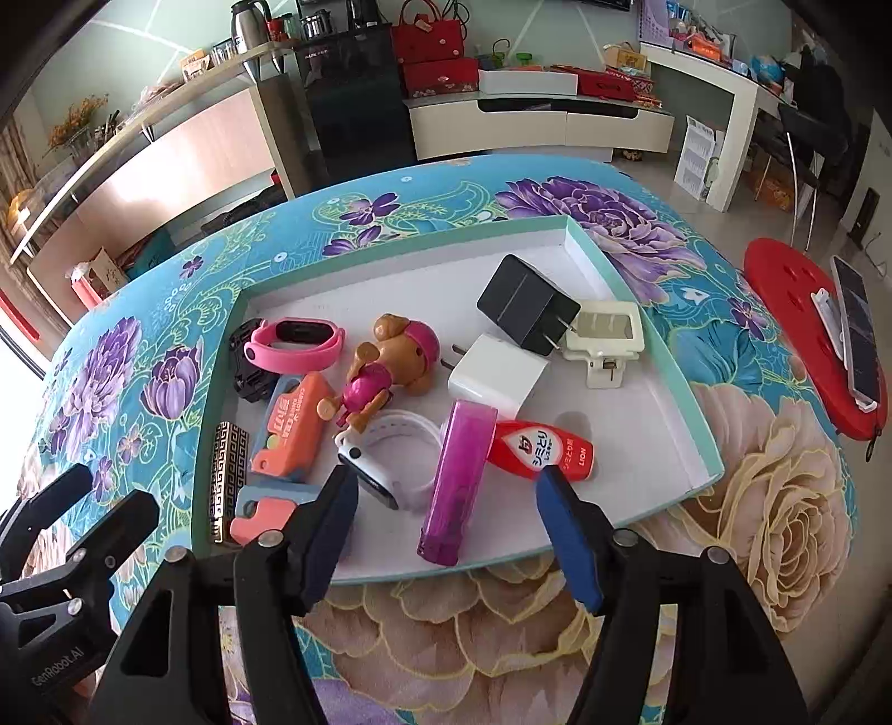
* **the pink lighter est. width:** 1.9 centimeters.
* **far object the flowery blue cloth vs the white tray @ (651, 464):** The white tray.
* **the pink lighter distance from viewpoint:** 14.2 centimeters.
